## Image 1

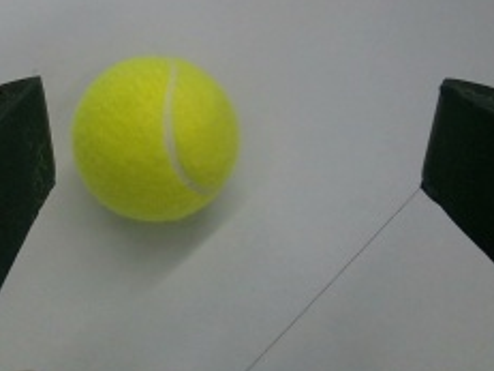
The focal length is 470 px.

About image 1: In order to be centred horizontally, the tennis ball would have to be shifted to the right.
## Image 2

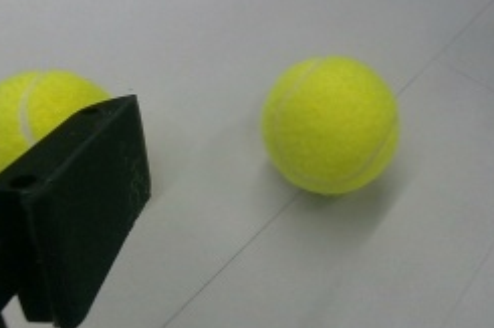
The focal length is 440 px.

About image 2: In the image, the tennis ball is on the right.
